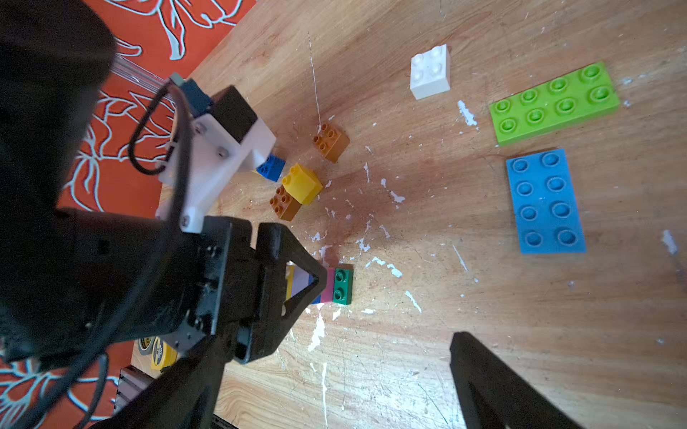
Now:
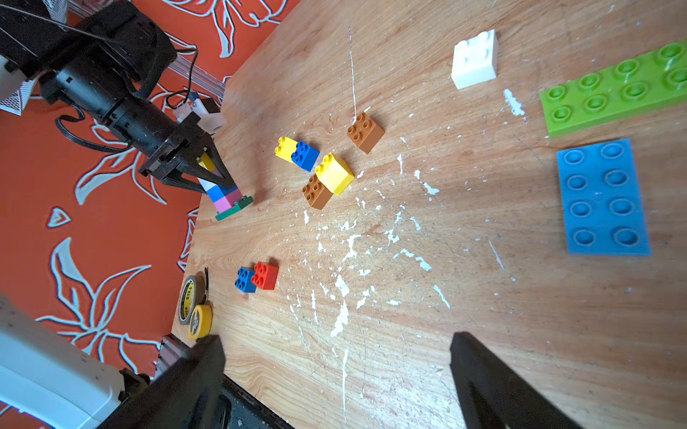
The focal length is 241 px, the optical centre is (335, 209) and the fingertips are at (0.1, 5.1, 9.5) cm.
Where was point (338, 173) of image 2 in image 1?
[306, 183]
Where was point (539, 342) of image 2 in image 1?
[501, 338]
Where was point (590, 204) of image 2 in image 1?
[537, 208]
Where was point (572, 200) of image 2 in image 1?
[522, 205]
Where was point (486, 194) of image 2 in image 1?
[447, 201]
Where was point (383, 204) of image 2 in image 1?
[352, 213]
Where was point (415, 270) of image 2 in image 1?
[387, 277]
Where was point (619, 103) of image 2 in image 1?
[554, 116]
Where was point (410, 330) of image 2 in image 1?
[386, 337]
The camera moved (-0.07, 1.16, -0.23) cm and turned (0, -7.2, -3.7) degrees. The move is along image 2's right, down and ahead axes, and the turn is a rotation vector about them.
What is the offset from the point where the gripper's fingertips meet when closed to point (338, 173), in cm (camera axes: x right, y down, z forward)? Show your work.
Same point in image 1: (306, 183)
Lens distortion: small
With the camera's turn undone = (306, 183) rotated by (0, 7.2, 3.7) degrees = (338, 182)
Disparity in y = 182 - 173 = 9 px, too small to triangulate
Depth by eye ~ 29.1 cm
Right of the camera ~ 0.3 cm
Down from the camera ~ -4.0 cm
Offset = (right, down, depth) - fingertips = (0.3, -4.0, 29.1) - (0.1, 5.1, 9.5) = (0.2, -9.1, 19.6) cm
Would closing now pinch that exact spot? no
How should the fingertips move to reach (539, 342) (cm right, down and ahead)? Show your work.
Same point in image 1: (501, 338)
Lens distortion: small
With the camera's turn undone = (501, 338) rotated by (0, 7.2, 3.7) degrees = (540, 364)
Disparity in y = 364 - 342 = 22 px
Pixels from centre = 364 - 209 = 155 px
Depth = (focal length * move down - pixels from centre * move ahead) / disparity = (241 * 1.16 - 155 * (-0.23)) / 22 = (279.56 - (-35.65)) / 22 = 315.21 / 22 = 14.3 cm
Right of the camera ~ 12.1 cm
Down from the camera ~ 7.4 cm
Offset = (right, down, depth) - fingertips = (12.1, 7.4, 14.3) - (0.1, 5.1, 9.5) = (12.0, 2.3, 4.8) cm
Would closing now pinch that exact spot? no
